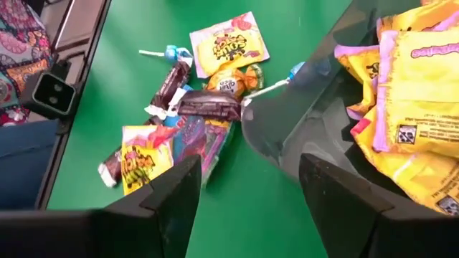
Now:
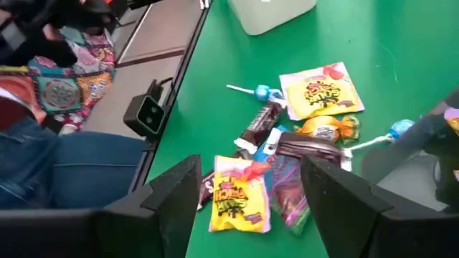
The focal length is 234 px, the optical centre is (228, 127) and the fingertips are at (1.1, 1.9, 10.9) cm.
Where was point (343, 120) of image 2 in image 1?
[247, 70]
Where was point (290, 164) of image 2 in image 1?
[198, 124]
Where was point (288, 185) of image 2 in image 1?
[197, 145]
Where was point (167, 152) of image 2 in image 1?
[81, 131]
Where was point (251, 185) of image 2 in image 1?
[159, 151]
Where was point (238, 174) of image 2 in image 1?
[142, 141]
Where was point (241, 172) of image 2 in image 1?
[145, 139]
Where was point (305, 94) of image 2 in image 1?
[213, 49]
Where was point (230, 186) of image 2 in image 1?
[134, 155]
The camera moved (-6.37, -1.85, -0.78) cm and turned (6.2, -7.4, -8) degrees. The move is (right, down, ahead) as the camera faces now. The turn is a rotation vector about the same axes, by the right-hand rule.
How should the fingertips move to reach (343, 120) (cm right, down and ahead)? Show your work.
Match in image 1: (247, 70)
Lens distortion: small
Corrected for the turn = (247, 70) rotated by (-6.2, 7.4, 8) degrees = (283, 101)
Disparity in x = 283 - 343 = -60 px
Pixels from centre = 283 - 228 = 55 px
Depth = (focal length × move right - pixels from centre × move ahead) / disparity = (234 × (-6.37) - 55 × (-0.78)) / (-60) = (-1490.58 - (-42.9)) / (-60) = -1447.68 / (-60) = 24.1 cm
Right of the camera = (x - centre x) × depth / focal length = (343 - 228) × 24.1 / 234 = 11.8 cm
Down from the camera = (y - centre y) × depth / focal length = (120 - 127) × 24.1 / 234 = -0.7 cm
From the fingertips = (right, down, depth) - fingertips = (11.8, -0.7, 24.1) - (1.1, 1.9, 10.9) = (10.7, -2.6, 13.2) cm
Between the fingers? no
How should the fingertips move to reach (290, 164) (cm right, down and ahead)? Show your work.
Match in image 1: (198, 124)
Lens distortion: small
Corrected for the turn = (198, 124) rotated by (-6.2, 7.4, 8) degrees = (227, 147)
Disparity in x = 227 - 290 = -63 px
Pixels from centre = 227 - 228 = -1 px
Depth = (focal length × move right - pixels from centre × move ahead) / disparity = (234 × (-6.37) - (-1) × (-0.78)) / (-63) = (-1490.58 - 0.78) / (-63) = -1491.36 / (-63) = 23.7 cm
Right of the camera = (x - centre x) × depth / focal length = (290 - 228) × 23.7 / 234 = 6.3 cm
Down from the camera = (y - centre y) × depth / focal length = (164 - 127) × 23.7 / 234 = 3.7 cm
From the fingertips = (right, down, depth) - fingertips = (6.3, 3.7, 23.7) - (1.1, 1.9, 10.9) = (5.2, 1.8, 12.8) cm
Between the fingers? no
